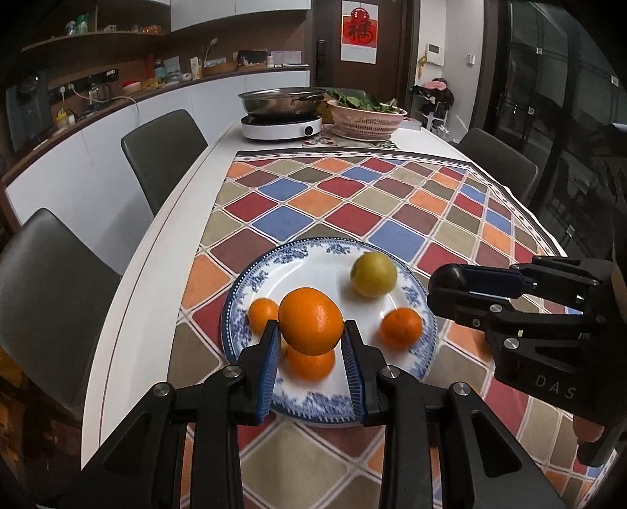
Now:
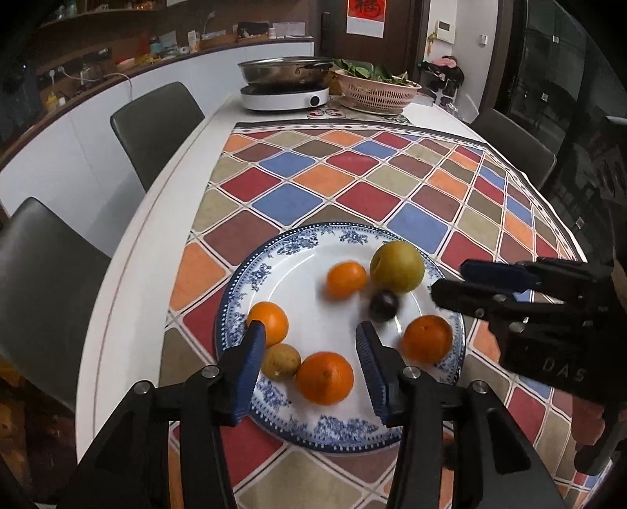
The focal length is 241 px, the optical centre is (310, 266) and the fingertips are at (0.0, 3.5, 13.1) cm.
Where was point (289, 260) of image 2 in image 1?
[283, 268]
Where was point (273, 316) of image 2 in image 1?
[269, 308]
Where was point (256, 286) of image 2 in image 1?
[256, 288]
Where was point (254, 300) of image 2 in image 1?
[254, 298]
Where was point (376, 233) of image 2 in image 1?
[357, 245]
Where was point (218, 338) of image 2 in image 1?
[223, 330]
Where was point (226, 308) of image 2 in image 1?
[230, 305]
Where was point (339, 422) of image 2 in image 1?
[324, 397]
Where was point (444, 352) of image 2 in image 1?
[416, 339]
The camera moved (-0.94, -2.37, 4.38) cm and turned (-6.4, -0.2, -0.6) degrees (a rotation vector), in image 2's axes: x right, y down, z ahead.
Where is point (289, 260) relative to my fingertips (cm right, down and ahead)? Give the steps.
Match in image 1: (283, 268)
Lens distortion: small
Corrected for the turn = (283, 268) rotated by (6.4, 0.2, 0.6) degrees = (284, 241)
Shift in y = 241 - 260 = -19 px
Pixels from centre = 241 - 266 = -25 px
Depth = (focal length × move down - pixels from centre × move ahead) / shift = (241 × (-2.37) - (-25) × 4.38) / (-19) = (-571.17 - (-109.5)) / (-19) = -461.67 / (-19) = 24.3 cm
Right of the camera = (x - centre x) × depth / focal length = (289 - 310) × 24.3 / 241 = -2.1 cm
Down from the camera = (y - centre y) × depth / focal length = (260 - 266) × 24.3 / 241 = -0.6 cm
From the fingertips = (right, down, depth) - fingertips = (-2.1, -0.6, 24.3) - (0.0, 3.5, 13.1) = (-2.1, -4.1, 11.2) cm
Between the fingers? no
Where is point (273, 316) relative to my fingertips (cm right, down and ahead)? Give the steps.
Match in image 1: (269, 308)
Lens distortion: small
Corrected for the turn = (269, 308) rotated by (6.4, 0.2, 0.6) degrees = (270, 280)
Shift in y = 280 - 316 = -36 px
Pixels from centre = 280 - 266 = 14 px
Depth = (focal length × move down - pixels from centre × move ahead) / shift = (241 × (-2.37) - 14 × 4.38) / (-36) = (-571.17 - 61.32) / (-36) = -632.49 / (-36) = 17.6 cm
Right of the camera = (x - centre x) × depth / focal length = (273 - 310) × 17.6 / 241 = -2.7 cm
Down from the camera = (y - centre y) × depth / focal length = (316 - 266) × 17.6 / 241 = 3.7 cm
From the fingertips = (right, down, depth) - fingertips = (-2.7, 3.7, 17.6) - (0.0, 3.5, 13.1) = (-2.7, 0.2, 4.5) cm
Between the fingers? no
